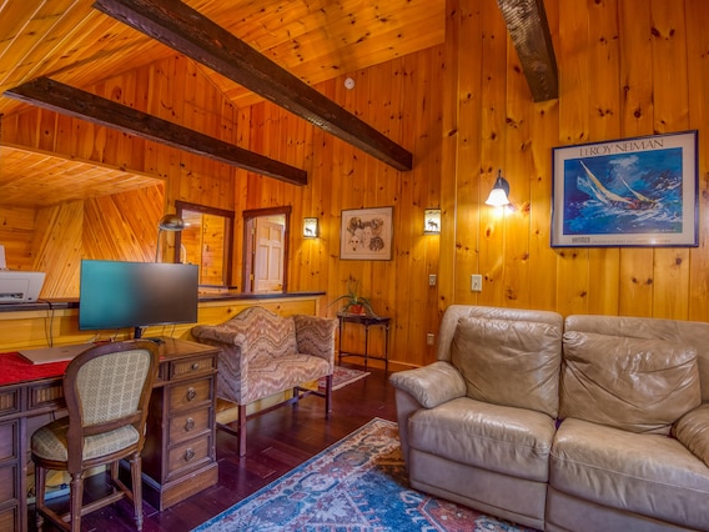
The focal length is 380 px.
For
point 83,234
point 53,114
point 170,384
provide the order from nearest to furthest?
point 170,384 < point 53,114 < point 83,234

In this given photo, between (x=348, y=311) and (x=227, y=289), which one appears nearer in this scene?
(x=348, y=311)

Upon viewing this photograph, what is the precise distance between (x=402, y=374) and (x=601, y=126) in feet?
6.99

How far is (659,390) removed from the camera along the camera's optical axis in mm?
1987

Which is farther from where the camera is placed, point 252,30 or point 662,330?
point 252,30

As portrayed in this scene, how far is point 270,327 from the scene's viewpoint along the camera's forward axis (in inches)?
122

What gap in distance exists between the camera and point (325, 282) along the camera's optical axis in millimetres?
5531

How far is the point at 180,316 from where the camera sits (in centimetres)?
232

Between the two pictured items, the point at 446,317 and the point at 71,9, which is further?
the point at 446,317

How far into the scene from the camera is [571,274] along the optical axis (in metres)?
2.64

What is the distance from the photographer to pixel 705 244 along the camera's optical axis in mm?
2307

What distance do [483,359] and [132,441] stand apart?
1.96m

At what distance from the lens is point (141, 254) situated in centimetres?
570

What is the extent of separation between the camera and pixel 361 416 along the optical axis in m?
3.21

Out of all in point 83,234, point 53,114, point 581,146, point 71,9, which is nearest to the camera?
point 71,9

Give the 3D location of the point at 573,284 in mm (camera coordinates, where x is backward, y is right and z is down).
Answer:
(-2626, 1510, 125)

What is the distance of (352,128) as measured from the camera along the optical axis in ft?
11.8

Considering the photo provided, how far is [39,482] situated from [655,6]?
436 centimetres

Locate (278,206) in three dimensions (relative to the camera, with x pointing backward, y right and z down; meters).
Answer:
(-6.04, -1.23, -0.96)

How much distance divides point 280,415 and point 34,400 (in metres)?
1.92

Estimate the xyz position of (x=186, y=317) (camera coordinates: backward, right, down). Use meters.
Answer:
(-2.34, -1.06, 0.33)

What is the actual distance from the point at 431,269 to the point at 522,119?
2.19 m

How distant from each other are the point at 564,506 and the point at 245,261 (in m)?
5.67
